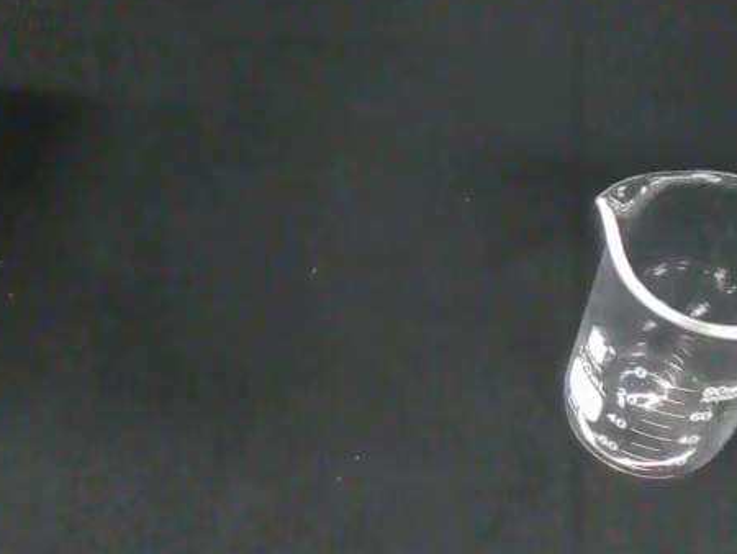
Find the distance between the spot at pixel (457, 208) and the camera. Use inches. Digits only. 14.3
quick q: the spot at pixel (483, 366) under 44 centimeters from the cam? Yes
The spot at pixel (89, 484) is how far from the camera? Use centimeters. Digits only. 29.1
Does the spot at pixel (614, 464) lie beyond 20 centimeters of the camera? Yes
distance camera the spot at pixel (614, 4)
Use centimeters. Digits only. 44.0
